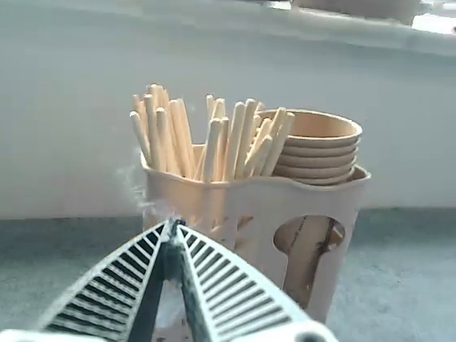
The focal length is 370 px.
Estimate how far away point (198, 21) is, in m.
0.412
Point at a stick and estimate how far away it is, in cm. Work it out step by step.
Location: (285, 131)
Edges: (265, 176), (291, 112)
Span in pixels = √((291 - 265)² + (176 - 112)²) = 69 px
Actual span ≈ 3.9 cm
Depth = focal length · actual span / span in pixels = 370 · 3.9 / 69 = 20.9 cm
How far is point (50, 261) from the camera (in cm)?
38.6
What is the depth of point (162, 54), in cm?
43.2
